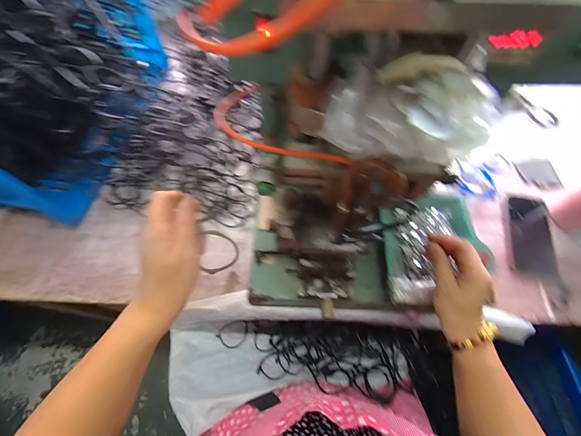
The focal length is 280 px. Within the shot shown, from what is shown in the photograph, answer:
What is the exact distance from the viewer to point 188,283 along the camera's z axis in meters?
0.287

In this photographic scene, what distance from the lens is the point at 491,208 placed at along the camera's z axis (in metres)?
0.555

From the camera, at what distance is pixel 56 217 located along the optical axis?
0.493 m

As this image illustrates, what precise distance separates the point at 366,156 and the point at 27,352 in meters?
1.563

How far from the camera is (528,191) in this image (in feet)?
1.896

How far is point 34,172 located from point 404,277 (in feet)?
2.015

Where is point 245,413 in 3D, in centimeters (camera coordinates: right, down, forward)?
(-7.1, 30.9, 44.8)

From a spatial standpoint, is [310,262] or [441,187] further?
[441,187]

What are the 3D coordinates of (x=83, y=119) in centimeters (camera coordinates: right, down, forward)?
(-37.5, -17.9, 51.4)

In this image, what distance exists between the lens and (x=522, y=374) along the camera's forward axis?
0.878 metres

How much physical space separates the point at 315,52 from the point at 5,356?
1589 millimetres

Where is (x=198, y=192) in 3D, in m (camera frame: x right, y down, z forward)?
(-0.182, -0.051, 0.563)

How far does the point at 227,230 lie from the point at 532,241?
559mm

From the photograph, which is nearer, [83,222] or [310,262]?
[310,262]

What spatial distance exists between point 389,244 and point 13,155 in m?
0.592

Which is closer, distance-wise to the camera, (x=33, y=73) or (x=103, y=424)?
(x=103, y=424)

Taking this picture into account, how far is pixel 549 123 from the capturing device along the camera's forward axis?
0.676 m

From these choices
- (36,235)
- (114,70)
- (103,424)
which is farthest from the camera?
(36,235)

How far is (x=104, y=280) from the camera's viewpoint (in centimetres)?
48.2

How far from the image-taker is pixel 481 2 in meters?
0.117

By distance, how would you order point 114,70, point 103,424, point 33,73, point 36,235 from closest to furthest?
point 103,424, point 33,73, point 114,70, point 36,235

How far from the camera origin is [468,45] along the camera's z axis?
163 mm

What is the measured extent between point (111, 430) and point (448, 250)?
0.420 m
